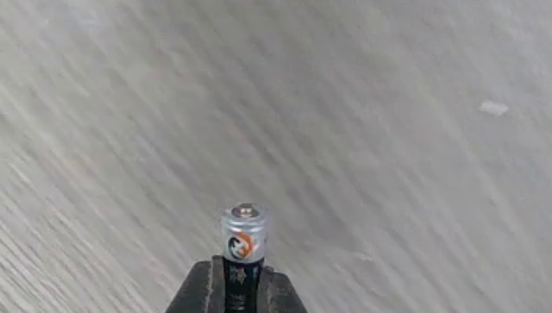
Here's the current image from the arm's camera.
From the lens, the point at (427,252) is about 17.9 cm away.
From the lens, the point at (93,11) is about 15.8 cm away.
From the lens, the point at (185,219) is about 17.4 cm away.
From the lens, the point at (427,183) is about 17.3 cm away.
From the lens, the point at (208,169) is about 17.0 cm away.
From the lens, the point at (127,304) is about 18.0 cm away.
